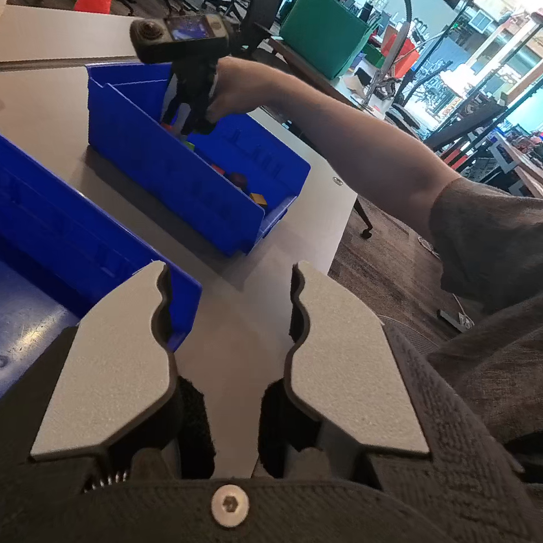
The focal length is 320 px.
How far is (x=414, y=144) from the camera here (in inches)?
17.94

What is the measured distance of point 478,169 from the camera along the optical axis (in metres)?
4.134

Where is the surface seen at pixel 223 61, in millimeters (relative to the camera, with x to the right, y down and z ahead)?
(-67, -273, 426)

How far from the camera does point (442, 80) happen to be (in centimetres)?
526.3

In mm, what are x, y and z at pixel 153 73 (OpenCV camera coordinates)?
(-185, -301, 481)

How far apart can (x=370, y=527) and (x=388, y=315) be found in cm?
209.7

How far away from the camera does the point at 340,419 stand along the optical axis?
67 mm

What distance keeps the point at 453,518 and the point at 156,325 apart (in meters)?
0.077

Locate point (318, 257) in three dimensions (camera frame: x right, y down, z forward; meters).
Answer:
(0.078, -0.022, 0.586)

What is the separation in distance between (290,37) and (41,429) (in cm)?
218.5

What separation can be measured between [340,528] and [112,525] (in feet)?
0.111

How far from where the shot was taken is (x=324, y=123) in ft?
1.491

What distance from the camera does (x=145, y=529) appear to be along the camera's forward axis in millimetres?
43

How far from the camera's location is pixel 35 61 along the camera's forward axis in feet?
1.612

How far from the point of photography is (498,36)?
17.003 feet

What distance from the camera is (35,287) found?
0.273 meters
